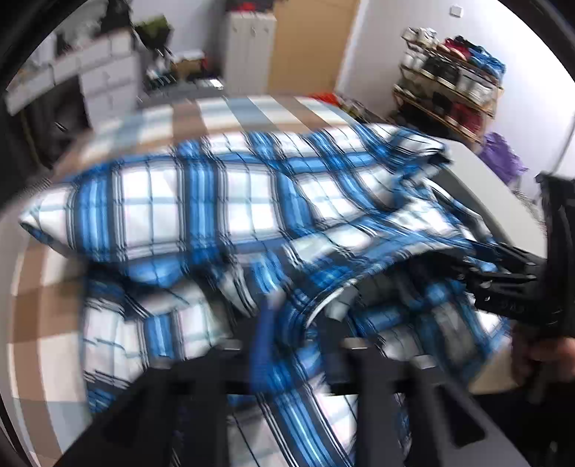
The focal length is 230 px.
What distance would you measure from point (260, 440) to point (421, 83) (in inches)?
67.49

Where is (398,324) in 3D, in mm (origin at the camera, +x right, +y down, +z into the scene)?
(102, 82, 179)

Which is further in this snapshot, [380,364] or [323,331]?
[323,331]

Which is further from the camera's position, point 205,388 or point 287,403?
point 287,403

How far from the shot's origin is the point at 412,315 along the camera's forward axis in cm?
18.4

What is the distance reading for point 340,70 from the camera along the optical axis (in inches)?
69.43

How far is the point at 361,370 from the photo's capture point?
0.058 metres

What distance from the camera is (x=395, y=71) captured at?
1.316 m

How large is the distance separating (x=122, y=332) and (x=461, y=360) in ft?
1.016

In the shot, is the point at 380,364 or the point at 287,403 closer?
the point at 380,364

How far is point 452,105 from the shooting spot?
0.916 m

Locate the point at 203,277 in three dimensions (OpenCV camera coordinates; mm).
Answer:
(-71, 37, 183)

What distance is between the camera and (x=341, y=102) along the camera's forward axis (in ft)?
5.304

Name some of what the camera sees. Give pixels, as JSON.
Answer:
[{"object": "plaid shirt", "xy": [224, 199]}]

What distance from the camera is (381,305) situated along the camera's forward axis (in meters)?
0.188

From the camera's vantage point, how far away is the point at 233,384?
0.196 feet

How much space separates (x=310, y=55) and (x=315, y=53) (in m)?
0.052

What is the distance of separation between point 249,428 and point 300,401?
42mm
